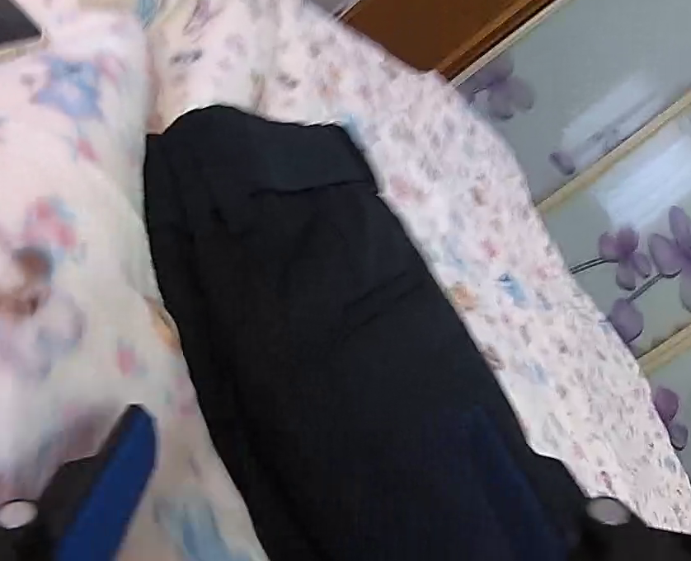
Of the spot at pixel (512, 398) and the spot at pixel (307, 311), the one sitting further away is the spot at pixel (512, 398).
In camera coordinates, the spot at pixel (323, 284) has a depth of 0.23 metres.
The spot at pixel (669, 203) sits 1.89 metres from the camera.
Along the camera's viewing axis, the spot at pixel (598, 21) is 1.93 metres out.
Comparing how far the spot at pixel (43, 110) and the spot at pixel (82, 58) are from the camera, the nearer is the spot at pixel (43, 110).
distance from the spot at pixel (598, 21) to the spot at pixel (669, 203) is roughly 0.90 metres
